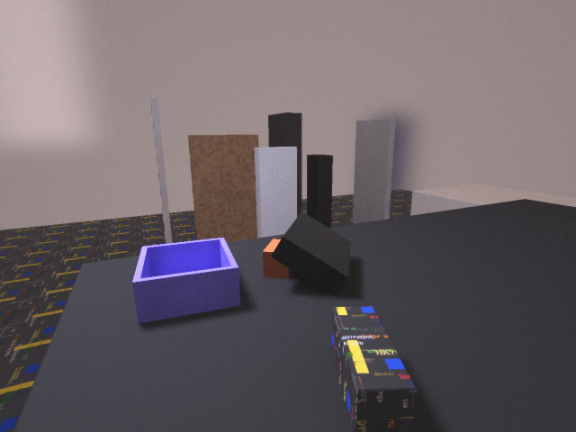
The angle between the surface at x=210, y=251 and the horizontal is 90°.
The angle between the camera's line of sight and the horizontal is 14°.
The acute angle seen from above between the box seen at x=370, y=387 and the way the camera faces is 1°.
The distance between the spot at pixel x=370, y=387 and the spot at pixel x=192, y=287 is 0.208 m.
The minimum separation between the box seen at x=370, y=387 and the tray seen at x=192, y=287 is 0.117 m.
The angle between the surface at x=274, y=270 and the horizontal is 90°.
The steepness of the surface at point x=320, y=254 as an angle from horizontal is 30°.
